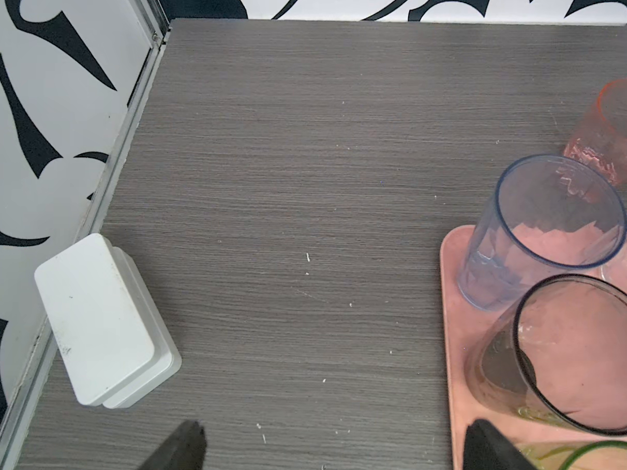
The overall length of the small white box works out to six inches.
